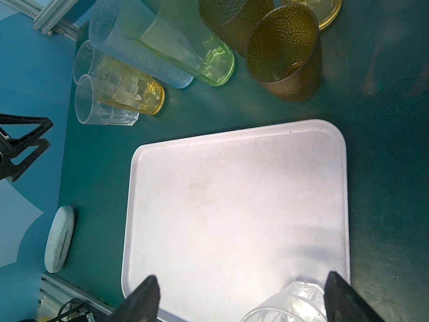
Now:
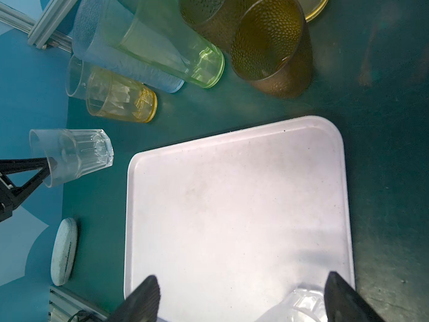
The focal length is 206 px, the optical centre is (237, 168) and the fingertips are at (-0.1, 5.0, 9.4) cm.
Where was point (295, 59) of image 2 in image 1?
[307, 65]
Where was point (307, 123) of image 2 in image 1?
[313, 126]
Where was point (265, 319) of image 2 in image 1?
[264, 305]
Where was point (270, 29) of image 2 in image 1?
[283, 35]
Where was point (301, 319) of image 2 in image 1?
[300, 304]
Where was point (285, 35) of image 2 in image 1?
[296, 42]
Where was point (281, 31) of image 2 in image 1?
[293, 38]
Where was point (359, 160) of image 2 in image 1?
[359, 163]
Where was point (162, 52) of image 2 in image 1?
[178, 48]
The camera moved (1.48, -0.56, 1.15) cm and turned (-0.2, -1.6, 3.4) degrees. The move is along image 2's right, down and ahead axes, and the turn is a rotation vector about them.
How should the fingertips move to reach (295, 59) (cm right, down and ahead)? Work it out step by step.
Match in image 1: (307, 65)
Lens distortion: small, but non-square pixels can throw off triangulation
Depth ≈ 17.2 cm
Right of the camera ≈ 4.9 cm
Down from the camera ≈ -8.5 cm
Offset = (right, down, depth) - fingertips = (4.9, -8.5, 17.2) - (-0.1, 5.0, 9.4) = (5.0, -13.5, 7.8) cm
If I closed now, would that point be between the fingertips? no
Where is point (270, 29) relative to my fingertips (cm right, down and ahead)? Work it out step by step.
Match in image 1: (283, 35)
Lens distortion: small, but non-square pixels can throw off triangulation
Depth ≈ 21.4 cm
Right of the camera ≈ 3.4 cm
Down from the camera ≈ -13.5 cm
Offset = (right, down, depth) - fingertips = (3.4, -13.5, 21.4) - (-0.1, 5.0, 9.4) = (3.5, -18.5, 12.0) cm
If I closed now, would that point be between the fingertips? no
